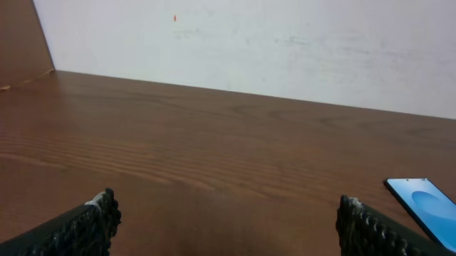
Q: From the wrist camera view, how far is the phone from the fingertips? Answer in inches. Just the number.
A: 14.4
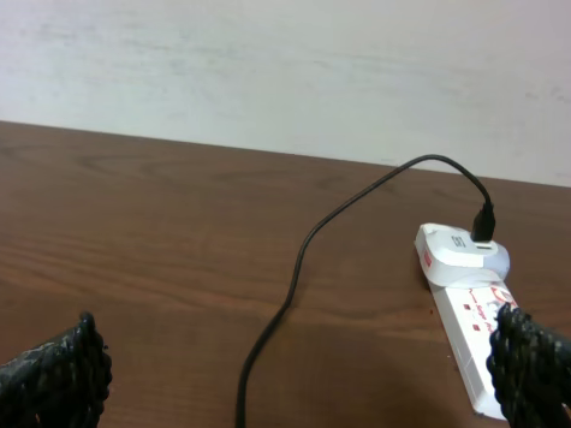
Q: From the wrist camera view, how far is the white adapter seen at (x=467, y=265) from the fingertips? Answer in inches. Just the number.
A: 10.8
